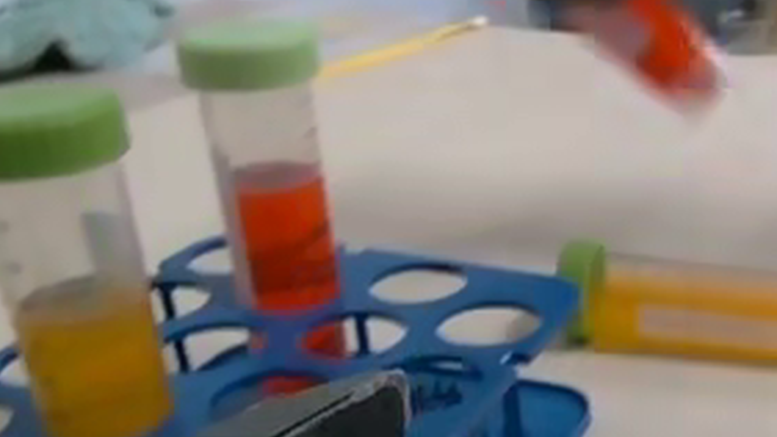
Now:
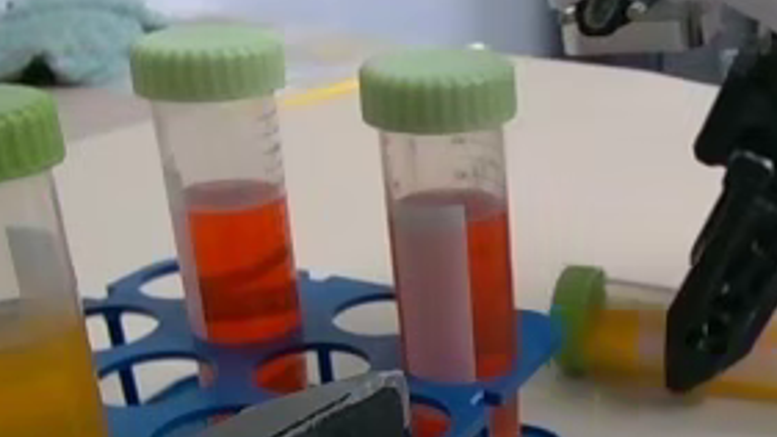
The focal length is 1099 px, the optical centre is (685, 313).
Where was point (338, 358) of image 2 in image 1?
[374, 324]
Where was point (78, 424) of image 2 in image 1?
[149, 388]
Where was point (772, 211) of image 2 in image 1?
moved
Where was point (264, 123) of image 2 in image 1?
[302, 108]
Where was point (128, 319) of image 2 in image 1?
[180, 293]
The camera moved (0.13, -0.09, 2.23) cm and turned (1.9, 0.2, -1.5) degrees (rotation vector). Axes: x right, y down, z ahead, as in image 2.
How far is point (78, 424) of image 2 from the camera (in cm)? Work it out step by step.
Match in image 1: (149, 388)
Lens distortion: small
With the camera's turn undone = (149, 388) rotated by (-1.9, -0.2, 1.5) degrees = (141, 411)
Parallax in x = 141 - 78 = 63 px
Pixels from centre = 141 - 685 = -544 px
Depth = (focal length * move right - pixels from centre * move ahead) / parallax = (1099 * 0.13 - (-544) * 2.23) / 63 = (142.87 - (-1213.12)) / 63 = 1355.99 / 63 = 21.5 cm
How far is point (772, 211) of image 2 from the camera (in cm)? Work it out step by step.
Match in image 1: it moved, so can't triangulate
Depth by eye ~ 30.3 cm
